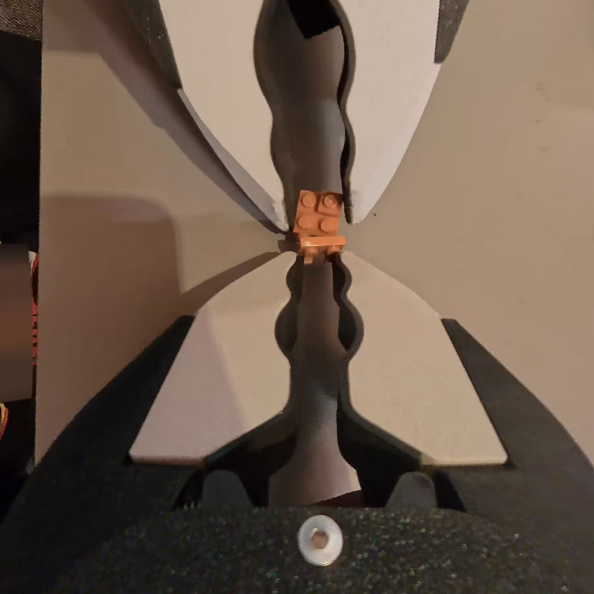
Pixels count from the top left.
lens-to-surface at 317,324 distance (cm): 15
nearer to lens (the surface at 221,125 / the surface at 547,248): surface at 221,125
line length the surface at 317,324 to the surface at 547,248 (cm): 13
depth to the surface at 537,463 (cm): 6
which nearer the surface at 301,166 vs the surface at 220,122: surface at 220,122
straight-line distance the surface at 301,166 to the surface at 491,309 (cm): 11
